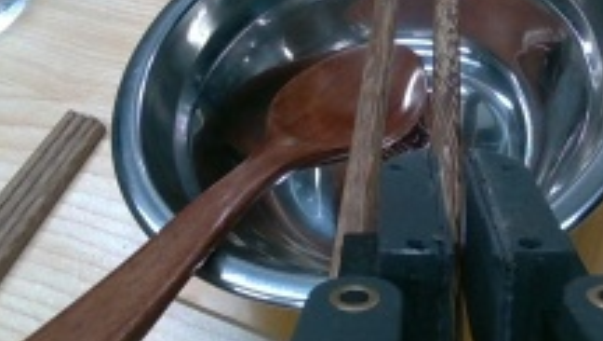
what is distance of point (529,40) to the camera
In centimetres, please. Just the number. 16.9
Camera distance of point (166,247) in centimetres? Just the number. 12.4
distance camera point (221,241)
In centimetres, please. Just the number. 13.0
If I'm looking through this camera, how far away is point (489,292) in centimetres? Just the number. 7.8
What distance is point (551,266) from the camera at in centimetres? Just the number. 7.2
